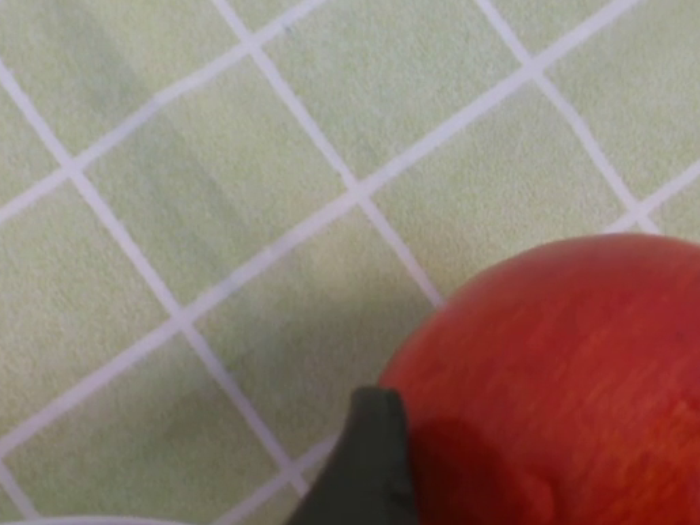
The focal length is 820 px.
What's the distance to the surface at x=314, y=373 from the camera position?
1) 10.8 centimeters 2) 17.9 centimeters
2
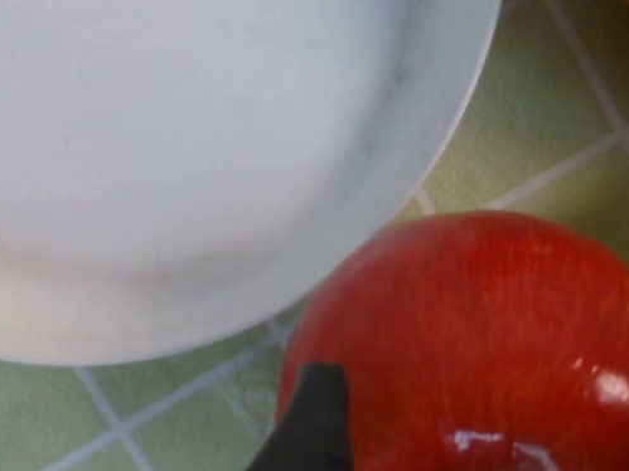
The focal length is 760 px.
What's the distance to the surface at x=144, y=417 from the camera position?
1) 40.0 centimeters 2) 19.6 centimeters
2
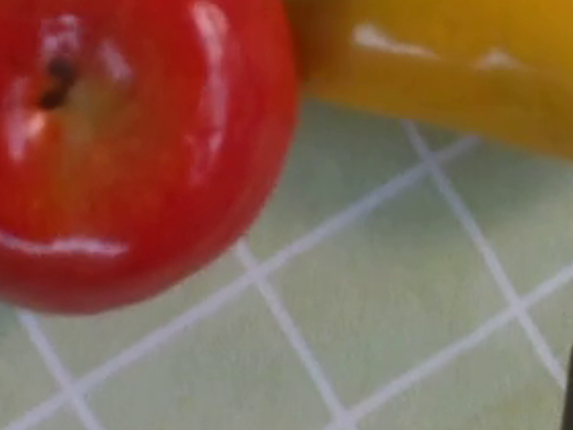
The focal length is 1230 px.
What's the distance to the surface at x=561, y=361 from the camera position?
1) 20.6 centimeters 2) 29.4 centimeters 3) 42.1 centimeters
2
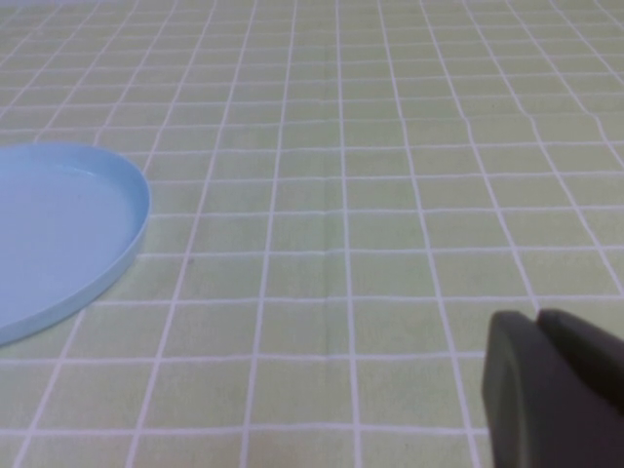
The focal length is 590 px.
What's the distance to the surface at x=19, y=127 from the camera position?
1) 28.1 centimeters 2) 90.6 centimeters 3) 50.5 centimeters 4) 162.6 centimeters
3
